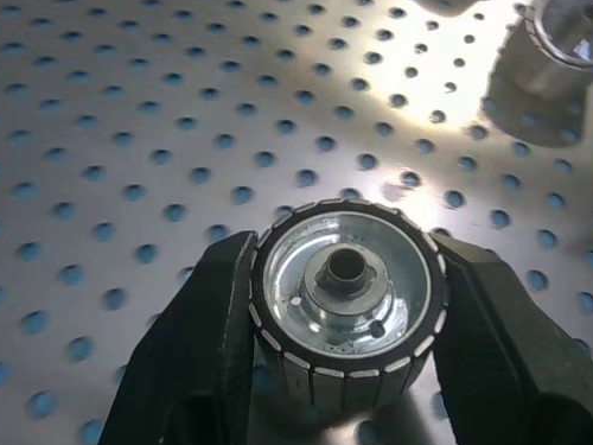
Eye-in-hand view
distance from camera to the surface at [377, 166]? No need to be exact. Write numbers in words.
Sixteen centimetres.
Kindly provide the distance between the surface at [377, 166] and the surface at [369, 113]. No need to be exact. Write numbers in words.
Two centimetres.
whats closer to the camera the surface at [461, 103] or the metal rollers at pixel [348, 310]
The metal rollers at pixel [348, 310].
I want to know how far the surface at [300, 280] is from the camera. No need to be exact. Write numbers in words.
Nine centimetres.
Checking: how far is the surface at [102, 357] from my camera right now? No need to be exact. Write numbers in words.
Twelve centimetres.
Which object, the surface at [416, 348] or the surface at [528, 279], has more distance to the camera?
The surface at [528, 279].
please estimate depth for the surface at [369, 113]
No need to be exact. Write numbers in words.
Seventeen centimetres.
